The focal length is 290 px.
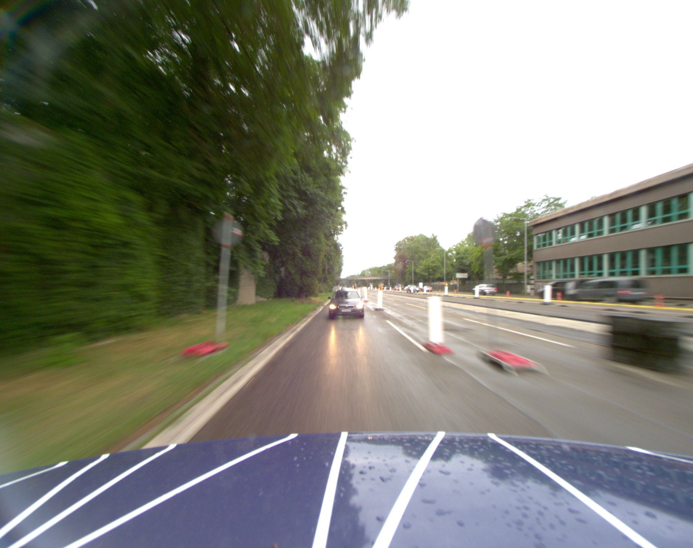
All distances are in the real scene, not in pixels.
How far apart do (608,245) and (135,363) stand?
3916cm

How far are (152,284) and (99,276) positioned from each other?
4.80 ft

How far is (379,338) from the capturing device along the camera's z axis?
941cm

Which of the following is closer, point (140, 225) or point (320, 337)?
point (140, 225)

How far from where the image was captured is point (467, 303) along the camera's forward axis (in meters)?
23.3

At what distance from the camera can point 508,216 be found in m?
45.6

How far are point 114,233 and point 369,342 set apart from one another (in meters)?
6.90

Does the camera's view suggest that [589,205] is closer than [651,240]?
No

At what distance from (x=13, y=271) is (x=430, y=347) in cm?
810

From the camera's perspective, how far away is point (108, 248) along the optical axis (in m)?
5.94

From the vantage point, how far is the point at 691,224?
22.5m

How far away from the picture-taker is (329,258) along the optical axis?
4963 cm

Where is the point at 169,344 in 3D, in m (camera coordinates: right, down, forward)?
(-4.20, 1.67, 6.65)

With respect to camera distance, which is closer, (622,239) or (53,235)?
(53,235)

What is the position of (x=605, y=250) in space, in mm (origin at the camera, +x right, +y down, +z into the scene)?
(26572, -2346, 29750)

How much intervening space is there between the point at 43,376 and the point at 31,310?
68.7 inches

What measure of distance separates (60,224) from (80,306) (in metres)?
1.57

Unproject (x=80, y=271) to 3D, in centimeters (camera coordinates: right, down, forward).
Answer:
(-531, -3, 568)

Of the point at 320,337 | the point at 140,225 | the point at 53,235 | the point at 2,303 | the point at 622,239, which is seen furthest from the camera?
the point at 622,239

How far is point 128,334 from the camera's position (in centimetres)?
670

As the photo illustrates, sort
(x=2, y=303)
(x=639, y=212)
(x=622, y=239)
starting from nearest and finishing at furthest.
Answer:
(x=2, y=303)
(x=622, y=239)
(x=639, y=212)

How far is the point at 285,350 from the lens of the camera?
25.1 feet

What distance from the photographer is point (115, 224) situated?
6337mm
